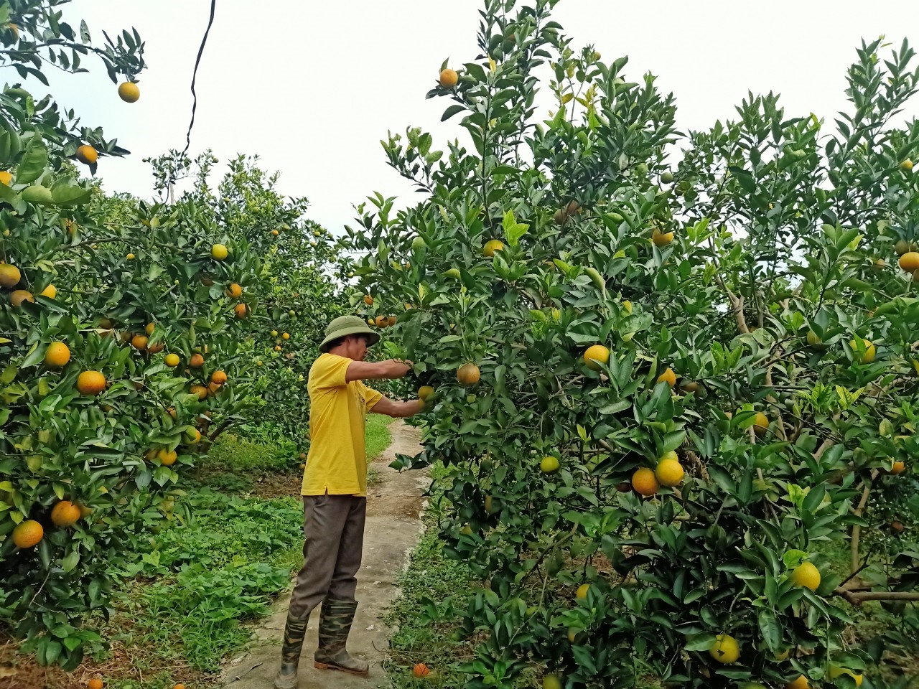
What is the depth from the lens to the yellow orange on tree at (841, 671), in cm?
142.3
